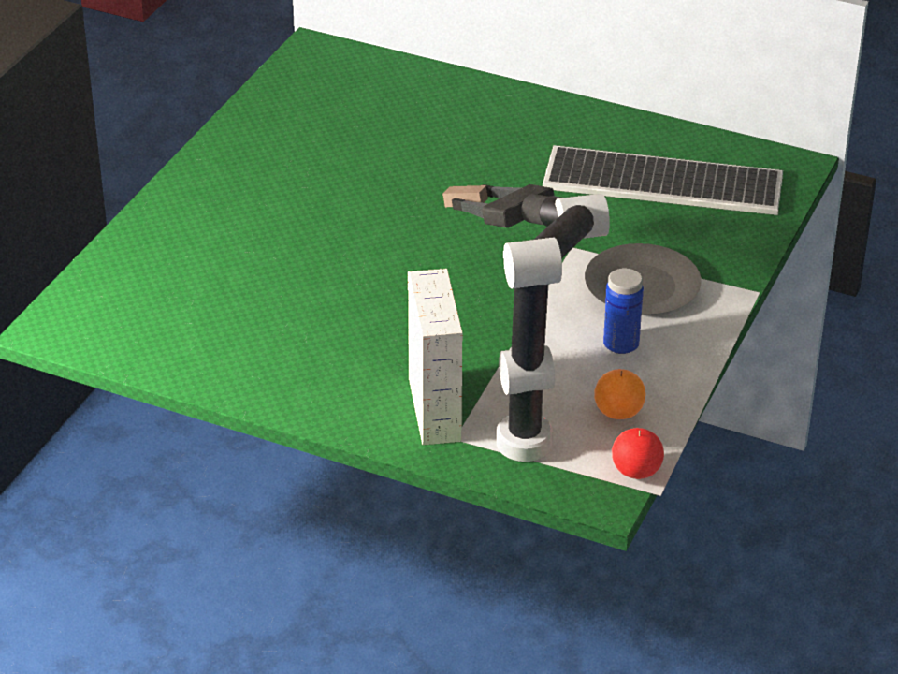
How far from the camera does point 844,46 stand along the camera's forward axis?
4.102 m

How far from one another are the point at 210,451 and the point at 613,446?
4.576 ft

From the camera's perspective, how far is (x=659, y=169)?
13.711 feet

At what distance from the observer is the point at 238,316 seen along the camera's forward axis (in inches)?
151.79

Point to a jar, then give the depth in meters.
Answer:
[623, 311], 3.716 meters

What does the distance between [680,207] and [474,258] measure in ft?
1.350

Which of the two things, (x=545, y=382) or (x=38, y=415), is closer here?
(x=545, y=382)

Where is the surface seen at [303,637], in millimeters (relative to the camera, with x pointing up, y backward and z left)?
(-574, -4279, 278)

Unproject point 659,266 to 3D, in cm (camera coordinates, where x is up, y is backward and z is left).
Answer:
(12.5, -396.4, -37.3)

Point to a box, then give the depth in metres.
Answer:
[435,356], 3.486 metres

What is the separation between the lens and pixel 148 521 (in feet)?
14.854

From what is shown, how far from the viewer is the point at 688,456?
469.0 centimetres

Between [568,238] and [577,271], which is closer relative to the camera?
[568,238]

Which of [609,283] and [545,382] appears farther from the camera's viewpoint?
[609,283]

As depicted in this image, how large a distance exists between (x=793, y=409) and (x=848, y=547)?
0.330 meters

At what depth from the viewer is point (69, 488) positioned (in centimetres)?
460.5

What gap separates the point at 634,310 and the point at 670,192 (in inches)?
18.66

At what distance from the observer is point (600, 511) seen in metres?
3.479

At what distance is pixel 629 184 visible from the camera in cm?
414.1
